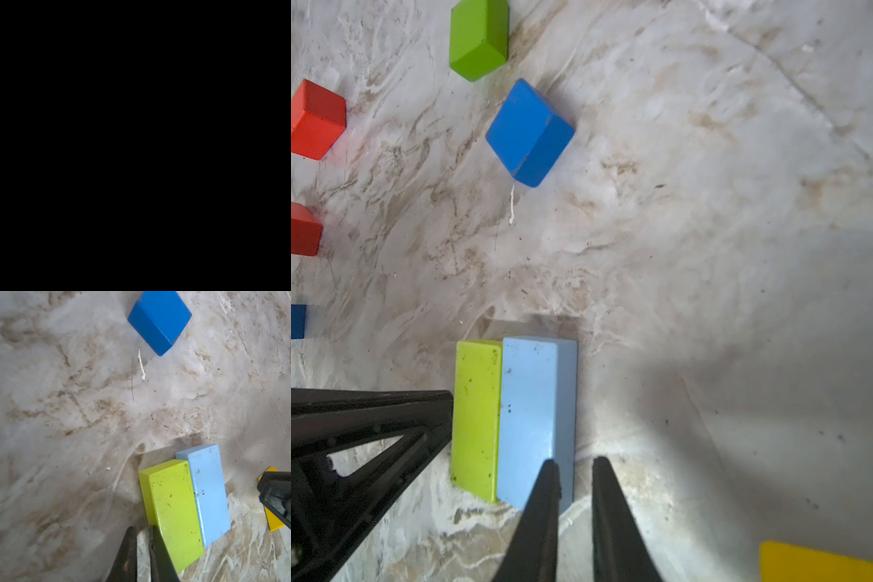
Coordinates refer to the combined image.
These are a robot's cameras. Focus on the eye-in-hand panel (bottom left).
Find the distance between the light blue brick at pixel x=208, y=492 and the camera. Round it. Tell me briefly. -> 11 centimeters or so.
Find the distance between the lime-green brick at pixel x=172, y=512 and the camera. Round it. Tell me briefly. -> 10 centimeters or so.
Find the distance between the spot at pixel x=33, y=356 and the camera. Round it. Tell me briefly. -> 8 centimeters or so.
